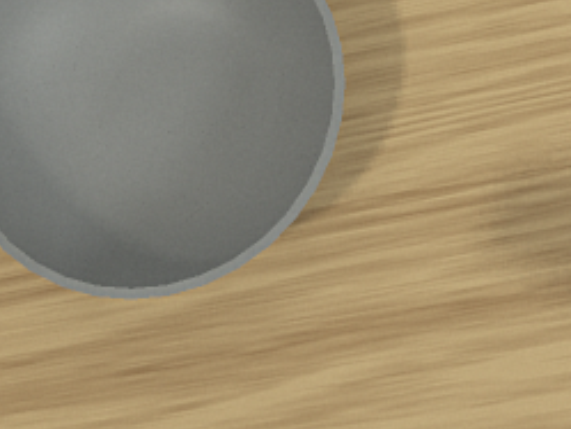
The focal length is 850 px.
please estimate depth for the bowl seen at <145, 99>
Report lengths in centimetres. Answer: ~28.6 centimetres
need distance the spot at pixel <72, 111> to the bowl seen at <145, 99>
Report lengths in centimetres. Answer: ~2.5 centimetres
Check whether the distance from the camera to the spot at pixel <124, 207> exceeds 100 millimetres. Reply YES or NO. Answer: YES
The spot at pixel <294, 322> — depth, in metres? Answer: ~0.271 metres
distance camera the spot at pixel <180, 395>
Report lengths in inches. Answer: ~10.8 inches
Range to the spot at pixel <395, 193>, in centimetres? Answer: ~27.0 centimetres
